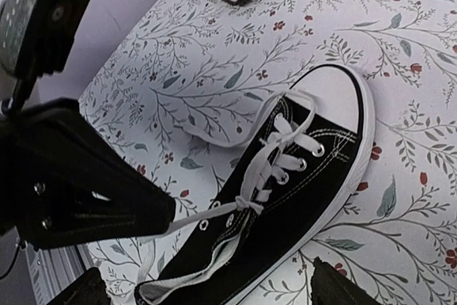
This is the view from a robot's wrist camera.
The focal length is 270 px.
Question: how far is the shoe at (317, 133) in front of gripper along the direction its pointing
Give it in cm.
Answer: roughly 10.3 cm

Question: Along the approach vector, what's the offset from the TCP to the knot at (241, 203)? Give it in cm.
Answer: roughly 6.9 cm

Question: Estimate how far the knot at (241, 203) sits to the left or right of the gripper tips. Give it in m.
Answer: right 0.021 m

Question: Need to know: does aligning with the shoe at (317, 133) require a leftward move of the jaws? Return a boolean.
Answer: false

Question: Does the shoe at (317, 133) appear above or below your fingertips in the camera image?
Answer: above

